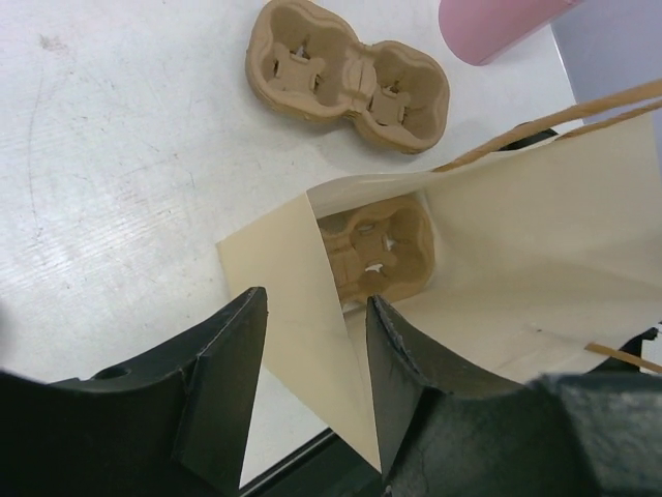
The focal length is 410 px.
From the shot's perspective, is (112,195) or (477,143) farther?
(477,143)

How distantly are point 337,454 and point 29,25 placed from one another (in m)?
0.50

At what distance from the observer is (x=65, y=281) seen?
348mm

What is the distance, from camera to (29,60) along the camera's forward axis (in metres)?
0.34

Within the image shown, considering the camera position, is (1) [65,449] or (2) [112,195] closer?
(1) [65,449]

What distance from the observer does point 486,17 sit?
460mm

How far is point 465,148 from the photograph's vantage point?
1.711 ft

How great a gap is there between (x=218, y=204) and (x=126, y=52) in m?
0.16

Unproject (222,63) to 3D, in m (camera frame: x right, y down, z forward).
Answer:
(-0.107, -0.191, 0.408)

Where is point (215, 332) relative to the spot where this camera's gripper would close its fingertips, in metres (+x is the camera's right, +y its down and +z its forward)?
(-0.023, 0.002, -0.050)

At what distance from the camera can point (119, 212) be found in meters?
0.37

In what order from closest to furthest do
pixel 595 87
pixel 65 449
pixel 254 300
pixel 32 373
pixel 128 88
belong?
1. pixel 65 449
2. pixel 254 300
3. pixel 32 373
4. pixel 128 88
5. pixel 595 87

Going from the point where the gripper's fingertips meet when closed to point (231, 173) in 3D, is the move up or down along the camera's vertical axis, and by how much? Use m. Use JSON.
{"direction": "up", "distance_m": 0.097}

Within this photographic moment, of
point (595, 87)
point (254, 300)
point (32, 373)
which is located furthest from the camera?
point (595, 87)

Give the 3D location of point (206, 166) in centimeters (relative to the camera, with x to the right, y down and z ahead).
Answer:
(-12.0, -8.5, 39.7)

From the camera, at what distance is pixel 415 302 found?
0.41 meters

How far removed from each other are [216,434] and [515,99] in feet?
1.99

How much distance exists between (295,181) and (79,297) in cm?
23.0

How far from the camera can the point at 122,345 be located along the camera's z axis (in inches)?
14.28

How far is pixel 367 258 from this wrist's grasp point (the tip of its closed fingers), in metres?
0.30

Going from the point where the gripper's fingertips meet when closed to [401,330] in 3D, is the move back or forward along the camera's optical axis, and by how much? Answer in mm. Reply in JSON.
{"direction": "back", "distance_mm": 47}

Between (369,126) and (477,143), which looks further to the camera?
(477,143)

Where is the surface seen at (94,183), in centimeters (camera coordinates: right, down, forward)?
(-20.9, -6.2, 36.0)

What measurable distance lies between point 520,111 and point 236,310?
1.883ft

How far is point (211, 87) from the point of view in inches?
15.84

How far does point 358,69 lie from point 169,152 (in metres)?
0.20

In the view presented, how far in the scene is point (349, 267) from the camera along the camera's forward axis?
1.333 feet
